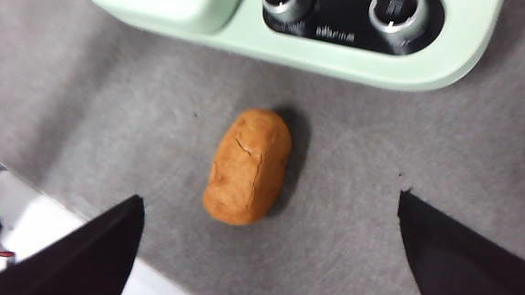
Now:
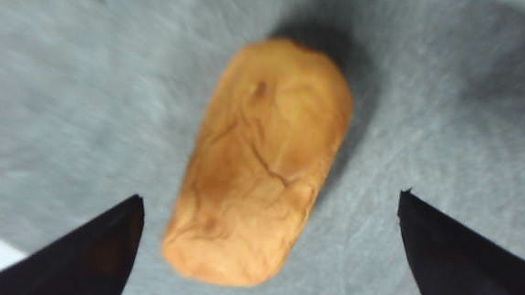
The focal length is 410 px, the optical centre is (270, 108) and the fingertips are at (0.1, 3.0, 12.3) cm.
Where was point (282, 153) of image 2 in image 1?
[248, 141]
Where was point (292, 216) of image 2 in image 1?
[252, 168]
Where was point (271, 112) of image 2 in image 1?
[245, 128]
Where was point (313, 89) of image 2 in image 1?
[263, 119]
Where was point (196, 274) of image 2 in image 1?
[215, 209]
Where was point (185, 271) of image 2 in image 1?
[211, 208]
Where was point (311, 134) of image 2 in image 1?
[260, 133]
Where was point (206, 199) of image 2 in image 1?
[219, 166]
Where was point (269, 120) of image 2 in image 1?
[244, 131]
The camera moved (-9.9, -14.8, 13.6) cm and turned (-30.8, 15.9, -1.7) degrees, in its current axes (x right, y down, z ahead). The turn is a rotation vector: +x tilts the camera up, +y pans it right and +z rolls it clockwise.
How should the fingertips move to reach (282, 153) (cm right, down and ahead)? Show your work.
In image 1: (248, 141)
Lens distortion: small
With the camera's turn undone = (248, 141) rotated by (30.8, -15.9, 1.7) degrees = (119, -104)
Disparity in y = -104 - 153 = -257 px
Pixels from centre = -104 - 108 = -212 px
Depth = (focal length * move down - pixels from centre * move ahead) / disparity = (410 * (-14.8) - (-212) * 13.6) / (-257) = (-6068 - (-2883.2)) / (-257) = -3184.8 / (-257) = 12.4 cm
Right of the camera = (x - centre x) * depth / focal length = (282 - 270) * 12.4 / 410 = 0.4 cm
Down from the camera = (y - centre y) * depth / focal length = (153 - 108) * 12.4 / 410 = 1.4 cm
Offset = (right, down, depth) - fingertips = (0.4, 1.4, 12.4) - (0.1, 3.0, 12.3) = (0.3, -1.6, 0.1) cm
Between the fingers? maybe
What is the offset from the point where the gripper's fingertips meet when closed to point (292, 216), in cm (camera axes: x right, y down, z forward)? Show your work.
In image 1: (252, 168)
Lens distortion: small
With the camera's turn undone = (252, 168) rotated by (30.8, -15.9, 1.7) degrees = (126, -69)
Disparity in y = -69 - 216 = -285 px
Pixels from centre = -69 - 108 = -177 px
Depth = (focal length * move down - pixels from centre * move ahead) / disparity = (410 * (-14.8) - (-177) * 13.6) / (-285) = (-6068 - (-2407.2)) / (-285) = -3660.8 / (-285) = 12.8 cm
Right of the camera = (x - centre x) * depth / focal length = (292 - 270) * 12.8 / 410 = 0.7 cm
Down from the camera = (y - centre y) * depth / focal length = (216 - 108) * 12.8 / 410 = 3.4 cm
Offset = (right, down, depth) - fingertips = (0.7, 3.4, 12.8) - (0.1, 3.0, 12.3) = (0.6, 0.4, 0.5) cm
Between the fingers? yes
